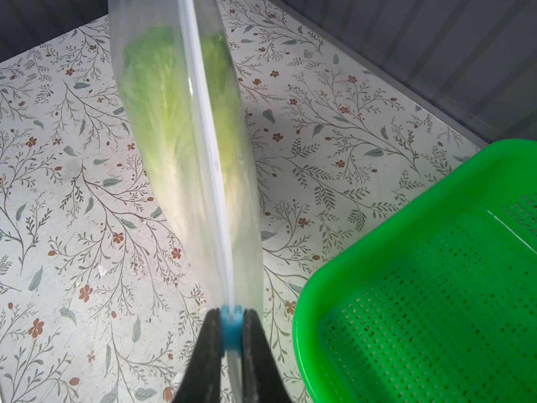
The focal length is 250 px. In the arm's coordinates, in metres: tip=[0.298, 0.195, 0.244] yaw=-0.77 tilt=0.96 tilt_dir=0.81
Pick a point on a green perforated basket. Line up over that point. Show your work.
Green perforated basket: pixel (452, 315)
Going straight down, the gripper lands at: (230, 324)
Gap right in the image: about 0.259 m
Gap up in the image: about 0.009 m
Image right, in the arm's axes = (cos(yaw), sin(yaw)) = (cos(-0.77), sin(-0.77)) = (0.718, -0.696)
Image up, in the arm's axes = (-sin(yaw), cos(yaw)) = (0.696, 0.718)
Move = gap right * image right + gap up * image up = 0.259 * (0.718, -0.696) + 0.009 * (0.696, 0.718) = (0.192, -0.174) m
Target = tip + move = (0.298, 0.195) + (0.192, -0.174) = (0.490, 0.021) m
Distance to move = sqrt(0.192^2 + (-0.174)^2) = 0.259 m
Already lined up (within 0.02 m)? 0.259 >= 0.02, so no
